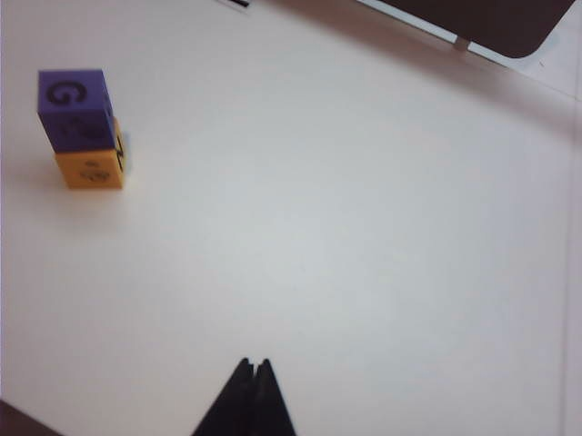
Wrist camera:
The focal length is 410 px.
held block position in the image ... no held block visible
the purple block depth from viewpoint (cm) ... 34.1
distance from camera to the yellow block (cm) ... 39.0
